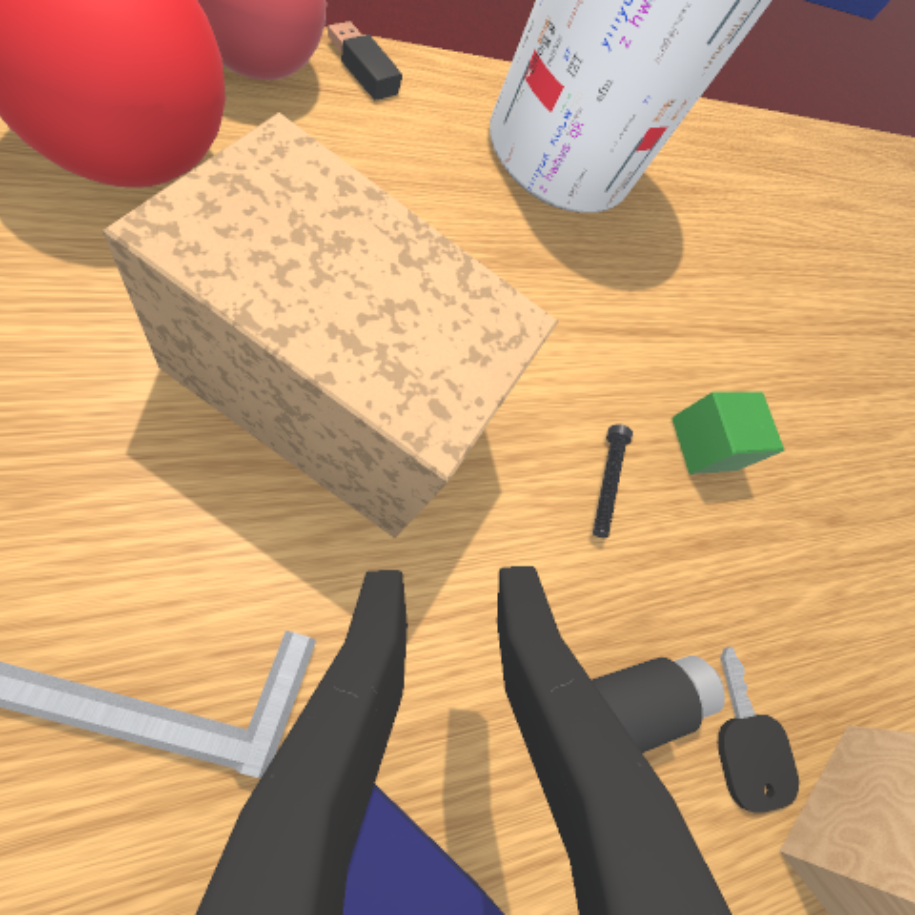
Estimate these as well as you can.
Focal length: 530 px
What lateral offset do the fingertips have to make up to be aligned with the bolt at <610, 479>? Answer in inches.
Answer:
2.3 to the right
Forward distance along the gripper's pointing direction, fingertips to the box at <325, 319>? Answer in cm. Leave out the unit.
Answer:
3.2
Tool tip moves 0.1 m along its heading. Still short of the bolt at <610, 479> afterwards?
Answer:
no
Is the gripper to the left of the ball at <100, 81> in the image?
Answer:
no
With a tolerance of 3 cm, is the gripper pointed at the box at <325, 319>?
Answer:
no
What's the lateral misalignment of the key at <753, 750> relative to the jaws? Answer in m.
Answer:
0.100 to the right
